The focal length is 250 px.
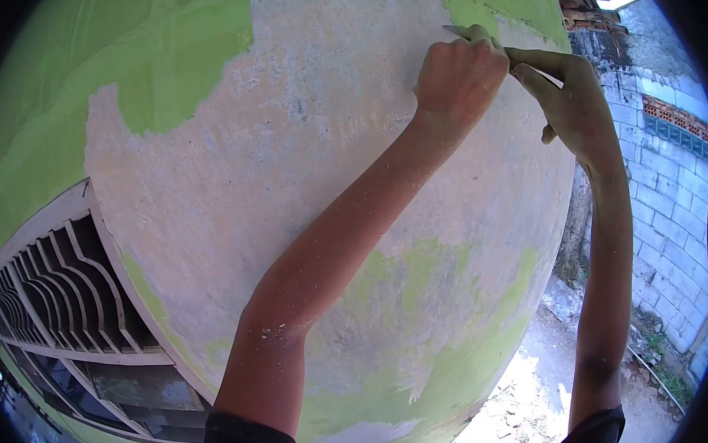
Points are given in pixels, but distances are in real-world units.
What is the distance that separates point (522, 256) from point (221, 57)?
57.5 cm

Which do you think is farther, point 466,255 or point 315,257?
point 466,255

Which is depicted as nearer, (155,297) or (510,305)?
(155,297)

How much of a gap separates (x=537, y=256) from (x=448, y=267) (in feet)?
0.92

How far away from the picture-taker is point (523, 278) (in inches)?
17.89

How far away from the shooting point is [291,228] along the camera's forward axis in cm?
26.7

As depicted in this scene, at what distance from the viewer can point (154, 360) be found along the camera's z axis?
29.3 centimetres

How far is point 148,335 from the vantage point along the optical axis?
0.910 ft

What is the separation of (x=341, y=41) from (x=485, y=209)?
0.976 ft

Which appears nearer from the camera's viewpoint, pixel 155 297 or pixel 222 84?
pixel 222 84

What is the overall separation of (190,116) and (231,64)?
63mm

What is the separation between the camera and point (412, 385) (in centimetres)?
48.1

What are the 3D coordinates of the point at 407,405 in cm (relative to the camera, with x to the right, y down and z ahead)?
(15.1, 49.1, 52.8)

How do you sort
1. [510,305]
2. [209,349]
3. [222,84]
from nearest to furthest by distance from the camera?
[222,84] < [209,349] < [510,305]

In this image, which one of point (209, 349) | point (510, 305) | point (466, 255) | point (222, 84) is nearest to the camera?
point (222, 84)

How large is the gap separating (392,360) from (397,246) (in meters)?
0.24

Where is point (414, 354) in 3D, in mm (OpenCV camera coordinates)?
(118, 252, 422)

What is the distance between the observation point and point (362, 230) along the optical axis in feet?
0.68

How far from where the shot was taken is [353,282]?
318 millimetres

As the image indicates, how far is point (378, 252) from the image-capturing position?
31.0 centimetres

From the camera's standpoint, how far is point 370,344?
37.1 centimetres

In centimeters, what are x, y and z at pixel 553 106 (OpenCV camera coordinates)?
(15.6, -9.2, 13.3)

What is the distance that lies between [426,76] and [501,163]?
0.20m
